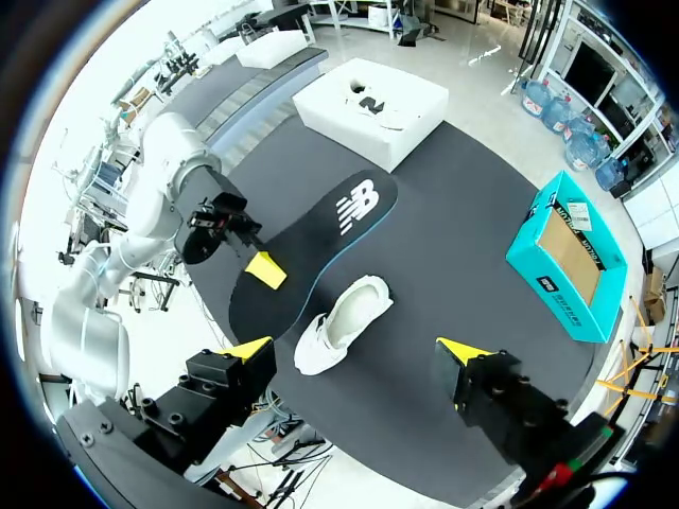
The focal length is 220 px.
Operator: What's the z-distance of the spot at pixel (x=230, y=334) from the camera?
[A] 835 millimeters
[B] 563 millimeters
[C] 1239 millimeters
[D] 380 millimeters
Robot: [B]
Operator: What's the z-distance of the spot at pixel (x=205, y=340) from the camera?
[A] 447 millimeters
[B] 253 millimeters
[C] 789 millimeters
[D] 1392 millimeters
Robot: [D]
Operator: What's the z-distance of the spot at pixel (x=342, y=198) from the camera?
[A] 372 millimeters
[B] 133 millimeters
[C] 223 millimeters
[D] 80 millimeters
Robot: [C]
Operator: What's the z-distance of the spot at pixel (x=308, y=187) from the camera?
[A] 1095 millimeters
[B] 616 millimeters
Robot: [B]
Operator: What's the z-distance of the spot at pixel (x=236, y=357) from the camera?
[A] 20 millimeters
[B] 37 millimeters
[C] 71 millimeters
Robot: [C]
